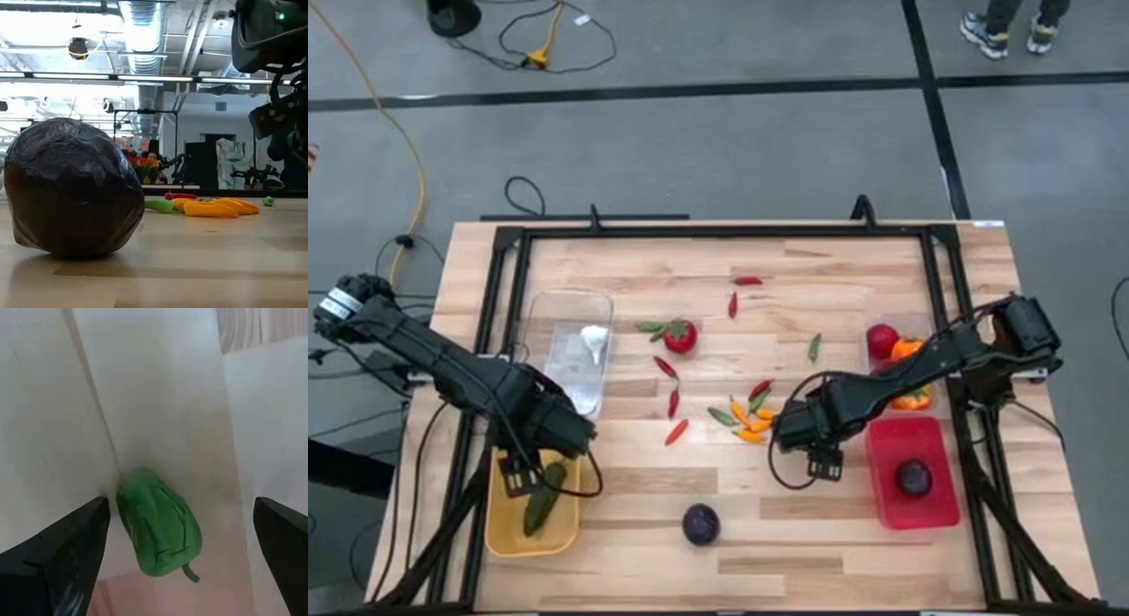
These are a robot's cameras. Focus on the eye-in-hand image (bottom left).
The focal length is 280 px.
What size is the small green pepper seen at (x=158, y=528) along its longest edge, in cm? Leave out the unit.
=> 3.9
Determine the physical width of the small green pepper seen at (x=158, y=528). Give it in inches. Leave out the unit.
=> 0.9
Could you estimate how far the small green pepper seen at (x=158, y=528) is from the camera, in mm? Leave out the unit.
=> 94
